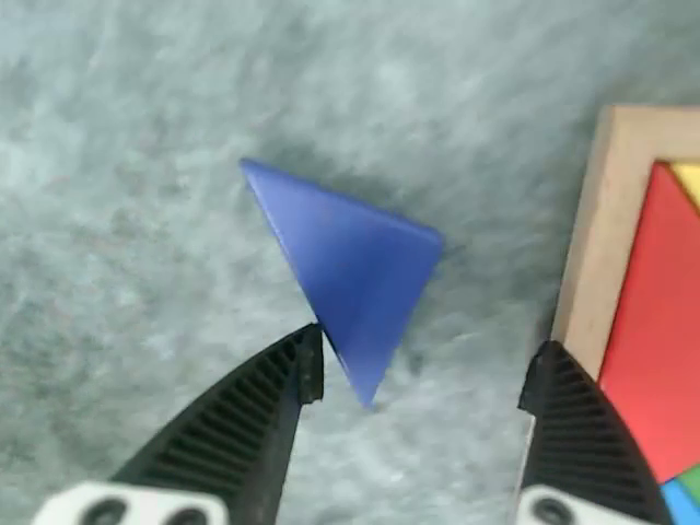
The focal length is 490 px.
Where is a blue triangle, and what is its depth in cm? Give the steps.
Pixel: (363, 261)
Opposite edges: (301, 285), (420, 225)
Size in pixels = √((420 − 301)² + (285 − 225)²) = 133 px
True size ≈ 3.3 cm
Depth = focal length × true size ÷ size in pixels = 490 × 3.3 ÷ 133 = 12.2 cm
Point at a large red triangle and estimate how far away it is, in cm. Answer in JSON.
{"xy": [650, 374], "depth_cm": 12.7}
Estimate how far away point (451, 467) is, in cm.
15.1
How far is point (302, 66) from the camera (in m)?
0.12
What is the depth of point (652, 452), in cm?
13.3
